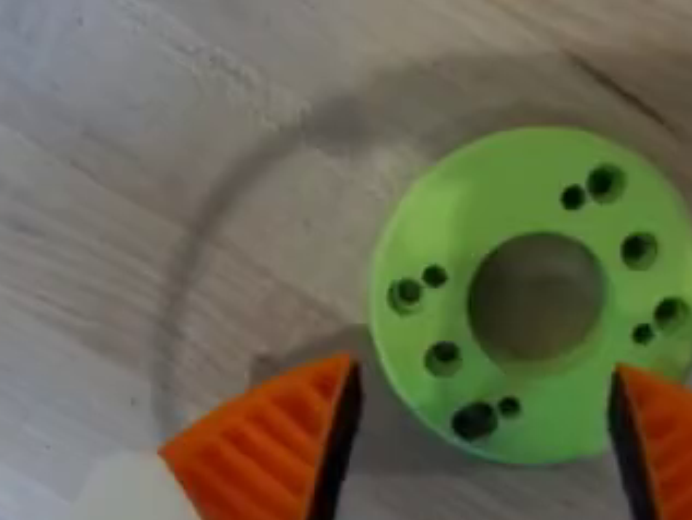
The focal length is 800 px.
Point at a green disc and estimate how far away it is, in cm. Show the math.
Position in the image: (538, 184)
Opposite edges: (413, 407), (660, 173)
Apparent span = sqrt((660 - 413)^2 + (407 - 173)^2) = 340 px
Physical span ≈ 8.7 cm
Depth = focal length * physical span / apparent span = 800 * 8.7 / 340 = 20.5 cm
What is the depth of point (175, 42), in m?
0.212
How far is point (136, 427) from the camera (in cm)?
23.6
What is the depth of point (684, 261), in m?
0.205
